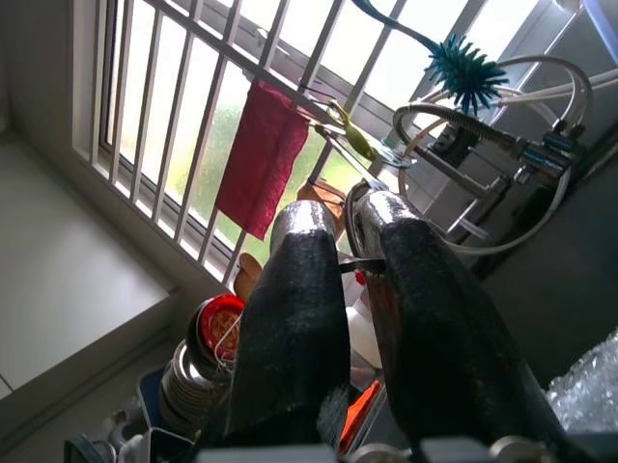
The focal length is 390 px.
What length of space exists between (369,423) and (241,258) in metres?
0.485

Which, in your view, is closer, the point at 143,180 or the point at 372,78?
the point at 372,78

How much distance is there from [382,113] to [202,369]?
2.425ft

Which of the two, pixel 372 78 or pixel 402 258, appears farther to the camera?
pixel 372 78

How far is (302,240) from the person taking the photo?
0.073 m

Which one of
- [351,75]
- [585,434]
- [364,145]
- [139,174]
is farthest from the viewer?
[139,174]

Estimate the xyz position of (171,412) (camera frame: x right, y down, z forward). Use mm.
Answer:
(-381, 528, 1048)

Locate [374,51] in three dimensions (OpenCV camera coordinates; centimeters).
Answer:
(11.8, -30.6, 66.3)

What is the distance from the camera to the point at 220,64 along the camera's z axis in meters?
0.876

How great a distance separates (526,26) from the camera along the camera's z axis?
20.09 inches

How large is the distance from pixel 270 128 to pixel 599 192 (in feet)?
1.929

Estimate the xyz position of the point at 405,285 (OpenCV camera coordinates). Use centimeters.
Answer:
(1.6, 1.0, 6.3)

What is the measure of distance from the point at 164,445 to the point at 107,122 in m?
1.260

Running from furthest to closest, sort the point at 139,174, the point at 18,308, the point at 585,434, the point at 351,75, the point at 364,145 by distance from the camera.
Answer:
the point at 139,174 > the point at 18,308 > the point at 351,75 > the point at 364,145 > the point at 585,434

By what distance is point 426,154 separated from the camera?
23.00 inches

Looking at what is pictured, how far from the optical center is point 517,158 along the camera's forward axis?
0.370m

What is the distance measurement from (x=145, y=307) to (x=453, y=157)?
3.154 feet

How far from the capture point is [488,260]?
56.9 centimetres

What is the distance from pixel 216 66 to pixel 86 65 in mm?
521

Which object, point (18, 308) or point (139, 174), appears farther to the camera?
point (139, 174)

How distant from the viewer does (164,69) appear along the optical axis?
1015mm

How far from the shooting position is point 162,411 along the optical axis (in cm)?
106.2

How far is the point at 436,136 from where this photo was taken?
62.4 centimetres
